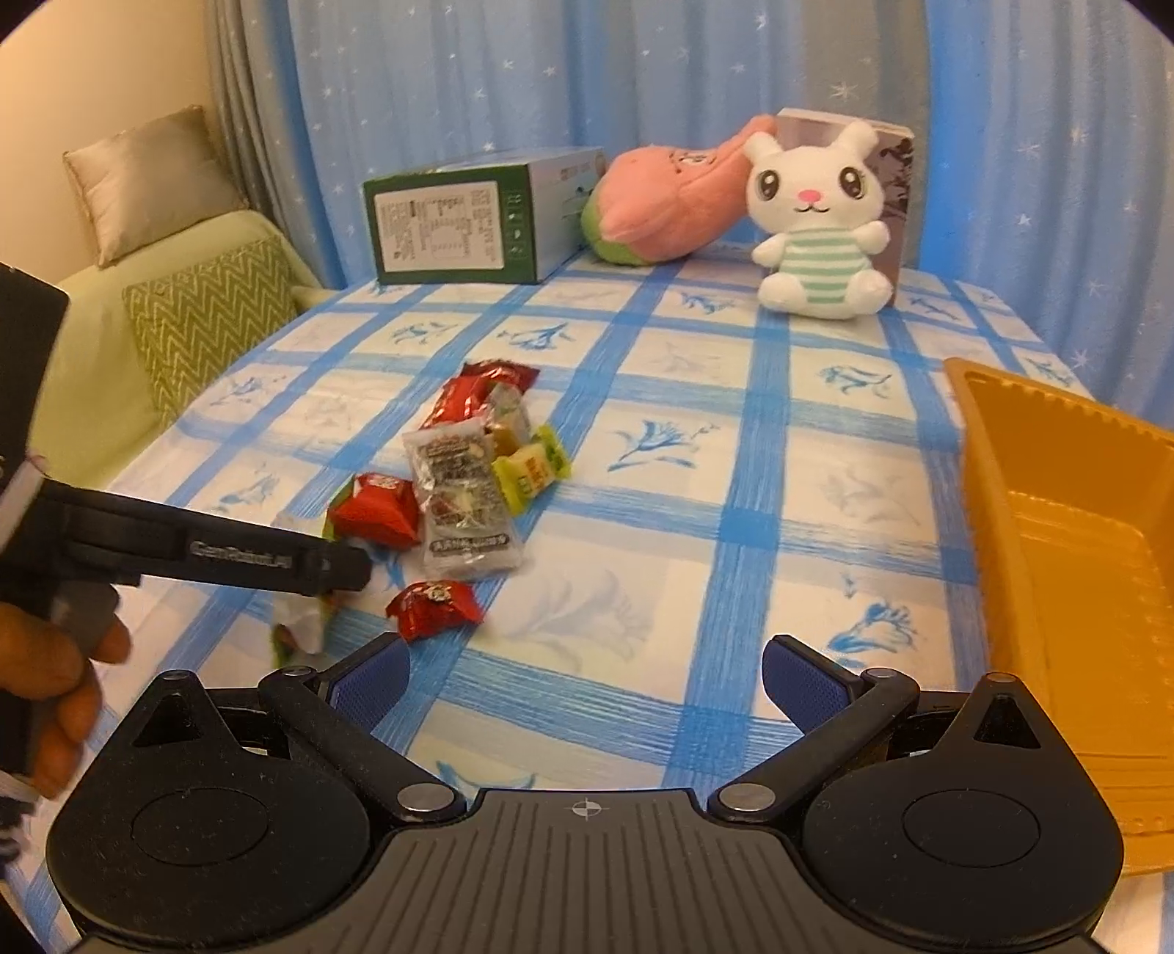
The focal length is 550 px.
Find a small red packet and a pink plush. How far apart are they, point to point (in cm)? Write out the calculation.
Small red packet: at (437, 605), depth ≈ 21.9 cm
Pink plush: at (661, 205), depth ≈ 48.3 cm
Offset across the image ≈ 36.5 cm
Depth offset = 48.3 - 21.9 = 26.4 cm
Total distance = √(offset across the image² + depth offset²) = √(36.5² + 26.4²) = 45.0 cm
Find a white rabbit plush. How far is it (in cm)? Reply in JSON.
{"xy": [815, 220], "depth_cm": 38.8}
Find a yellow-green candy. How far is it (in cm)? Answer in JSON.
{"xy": [530, 468], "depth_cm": 27.7}
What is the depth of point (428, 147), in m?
0.906
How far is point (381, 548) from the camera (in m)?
0.266
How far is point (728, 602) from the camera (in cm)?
23.1
